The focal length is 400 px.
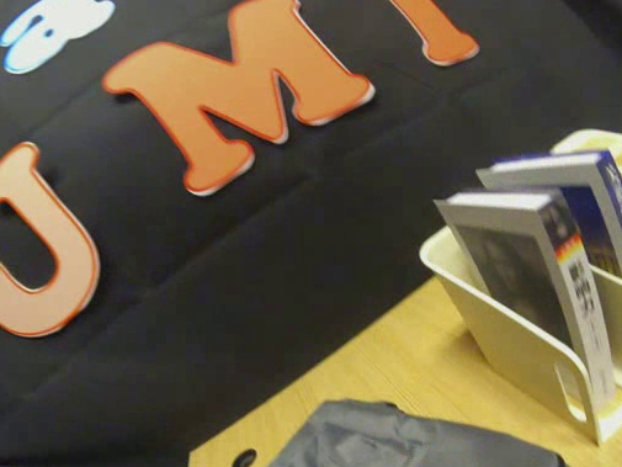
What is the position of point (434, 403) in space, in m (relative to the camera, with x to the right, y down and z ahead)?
(0.168, 0.248, 0.458)

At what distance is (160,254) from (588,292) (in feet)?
1.89

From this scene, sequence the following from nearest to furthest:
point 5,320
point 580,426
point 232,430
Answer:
point 580,426, point 5,320, point 232,430

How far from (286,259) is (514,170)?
40.8 cm

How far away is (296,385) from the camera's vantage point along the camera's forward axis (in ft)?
2.28

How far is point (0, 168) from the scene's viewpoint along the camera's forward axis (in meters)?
0.50

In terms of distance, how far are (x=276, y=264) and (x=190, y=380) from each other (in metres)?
0.28

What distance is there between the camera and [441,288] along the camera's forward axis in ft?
2.35

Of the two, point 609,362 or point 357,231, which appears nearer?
point 609,362

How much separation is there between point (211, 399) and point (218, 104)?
58.6cm

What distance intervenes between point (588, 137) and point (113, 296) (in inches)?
29.06

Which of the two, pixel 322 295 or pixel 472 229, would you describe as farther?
pixel 322 295

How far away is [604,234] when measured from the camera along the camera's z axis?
27.6cm

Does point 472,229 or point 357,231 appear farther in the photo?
point 357,231

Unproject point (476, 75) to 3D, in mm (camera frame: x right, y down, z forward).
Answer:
(301, -354, 644)

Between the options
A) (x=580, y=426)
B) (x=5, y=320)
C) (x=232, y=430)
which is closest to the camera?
(x=580, y=426)

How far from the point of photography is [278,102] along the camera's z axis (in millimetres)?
597

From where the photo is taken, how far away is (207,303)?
631mm

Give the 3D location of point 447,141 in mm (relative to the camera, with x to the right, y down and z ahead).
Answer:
(242, -200, 670)

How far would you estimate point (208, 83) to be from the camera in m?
0.57

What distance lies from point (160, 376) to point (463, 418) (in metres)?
0.51

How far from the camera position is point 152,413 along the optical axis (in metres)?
0.62

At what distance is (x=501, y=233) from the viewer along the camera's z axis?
13.07 inches
